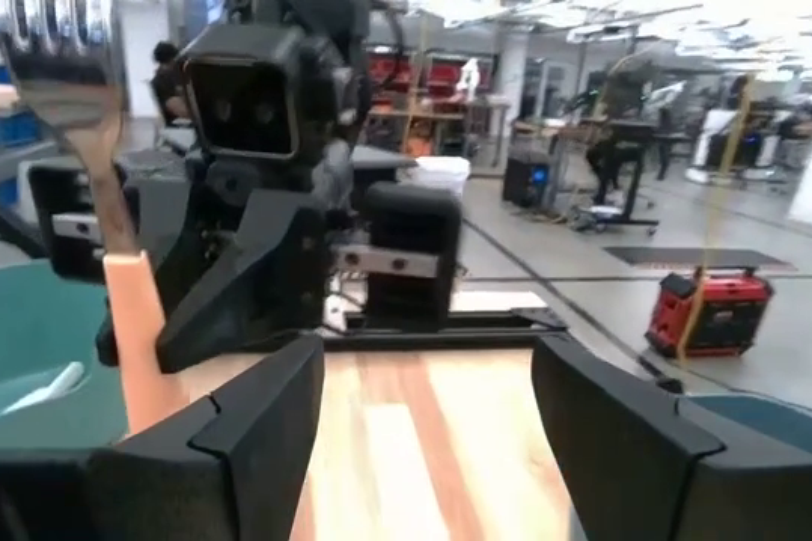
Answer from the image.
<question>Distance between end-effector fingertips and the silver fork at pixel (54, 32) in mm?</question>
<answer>107</answer>
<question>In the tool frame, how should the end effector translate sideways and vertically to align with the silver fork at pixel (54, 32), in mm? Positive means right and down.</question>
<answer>-81, -68</answer>
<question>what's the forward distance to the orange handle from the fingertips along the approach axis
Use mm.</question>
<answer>29</answer>
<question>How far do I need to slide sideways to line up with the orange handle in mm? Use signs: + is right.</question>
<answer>-80</answer>
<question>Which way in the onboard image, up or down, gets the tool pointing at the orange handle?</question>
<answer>down</answer>
